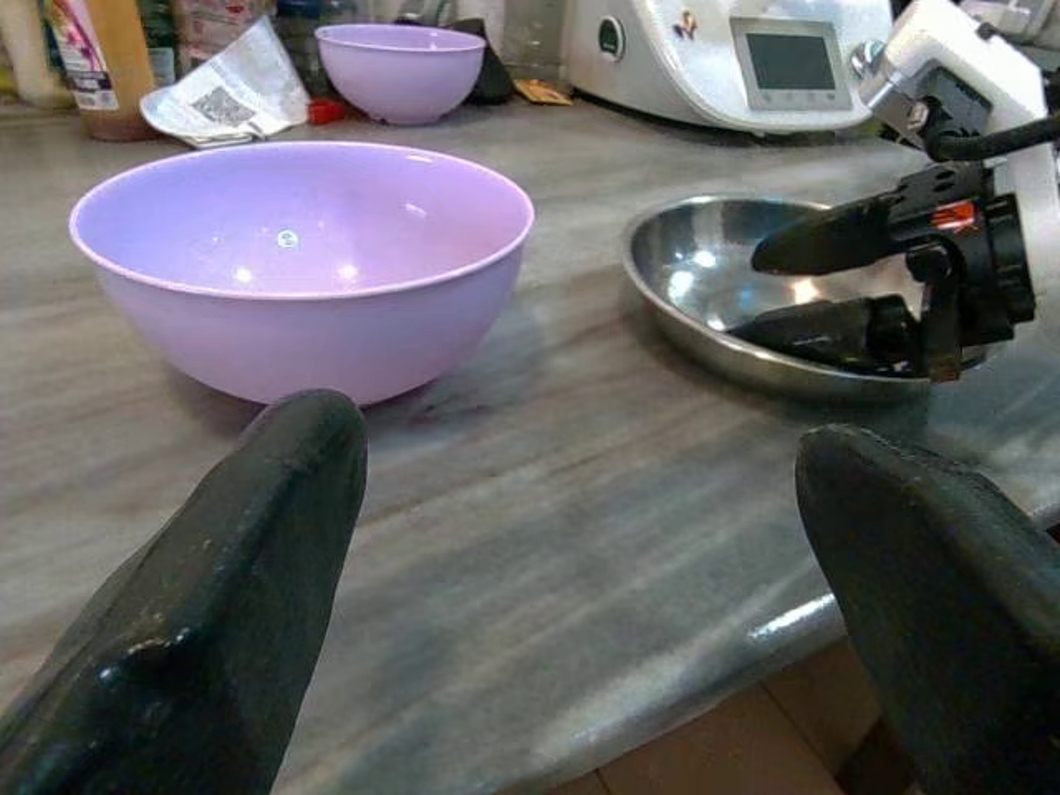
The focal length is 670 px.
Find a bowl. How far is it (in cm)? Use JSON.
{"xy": [300, 257], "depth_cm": 26.9}
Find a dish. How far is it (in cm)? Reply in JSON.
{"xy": [694, 264], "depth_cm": 30.8}
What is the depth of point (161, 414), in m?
0.222
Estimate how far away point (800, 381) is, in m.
0.237
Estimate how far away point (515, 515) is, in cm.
19.5
